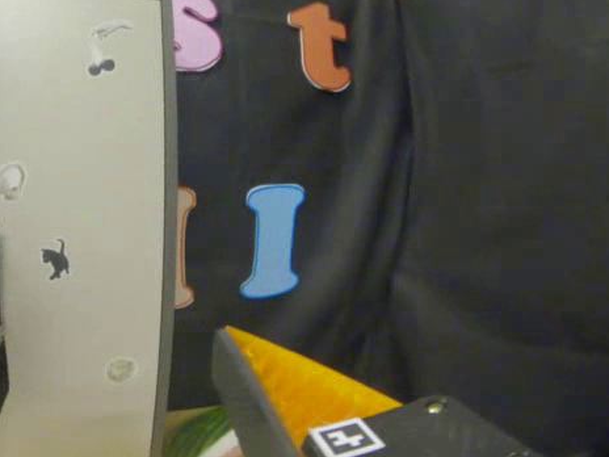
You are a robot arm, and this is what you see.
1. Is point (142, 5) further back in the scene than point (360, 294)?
No.
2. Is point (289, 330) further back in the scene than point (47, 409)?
Yes.
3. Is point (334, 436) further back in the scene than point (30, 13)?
No.
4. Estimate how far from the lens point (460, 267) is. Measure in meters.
1.102
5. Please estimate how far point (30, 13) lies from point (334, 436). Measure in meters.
0.556
